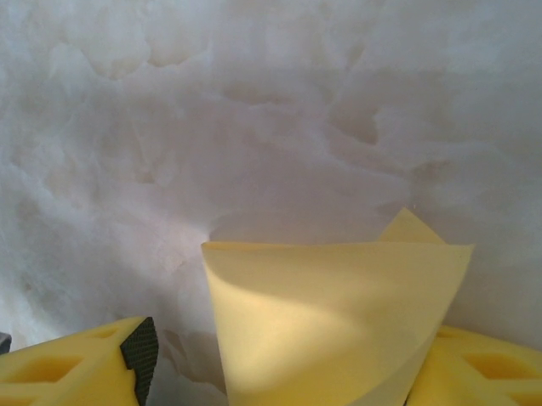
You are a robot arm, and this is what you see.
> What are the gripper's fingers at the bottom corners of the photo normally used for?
They are used for gripping and holding objects.
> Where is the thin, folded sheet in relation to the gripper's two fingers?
The folded sheet is between the two gripper fingers.
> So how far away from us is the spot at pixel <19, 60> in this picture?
The depth is 6.6 inches.
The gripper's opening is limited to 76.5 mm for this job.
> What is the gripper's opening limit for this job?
The gripper's opening limit is 76.5 mm.
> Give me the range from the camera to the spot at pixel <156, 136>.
The spot at pixel <156, 136> sits about 5.0 inches away.
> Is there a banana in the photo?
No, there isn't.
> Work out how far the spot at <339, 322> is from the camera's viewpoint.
Close to 3.3 inches.
